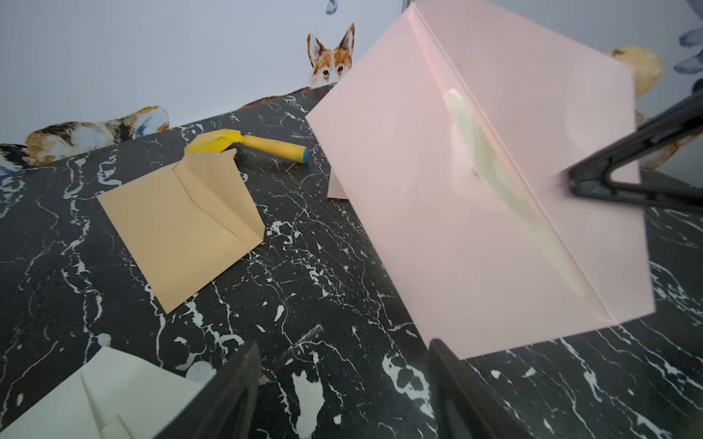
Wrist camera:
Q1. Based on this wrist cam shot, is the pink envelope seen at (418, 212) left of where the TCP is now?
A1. no

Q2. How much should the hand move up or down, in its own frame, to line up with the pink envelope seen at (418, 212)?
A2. 0.015 m up

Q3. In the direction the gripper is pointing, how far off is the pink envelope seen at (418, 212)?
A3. 0.085 m

